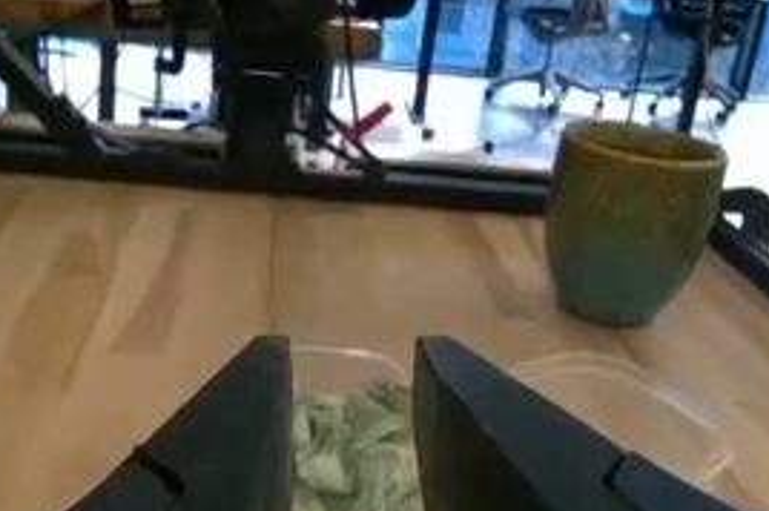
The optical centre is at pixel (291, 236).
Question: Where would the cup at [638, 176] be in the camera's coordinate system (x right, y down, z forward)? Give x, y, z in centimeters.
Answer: (20.0, -2.9, 53.2)

